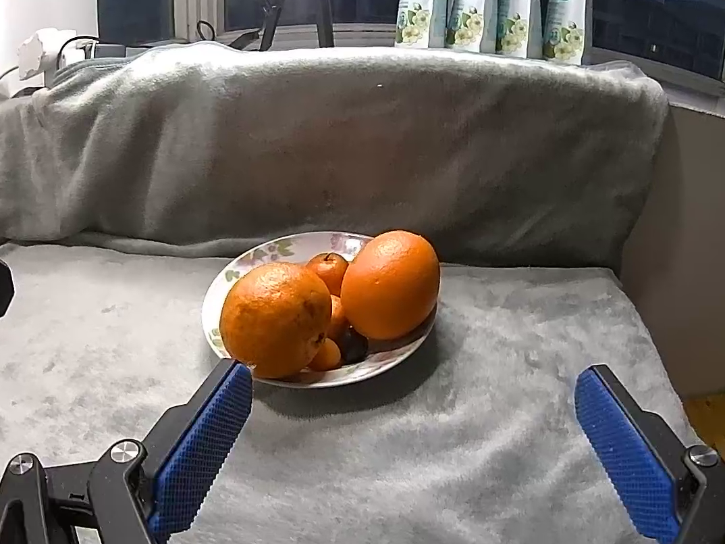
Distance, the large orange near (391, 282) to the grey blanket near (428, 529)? ~14.8 centimetres.
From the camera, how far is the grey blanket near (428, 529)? ~17.8 centimetres.
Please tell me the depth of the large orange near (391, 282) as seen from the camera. ~25.8 centimetres.
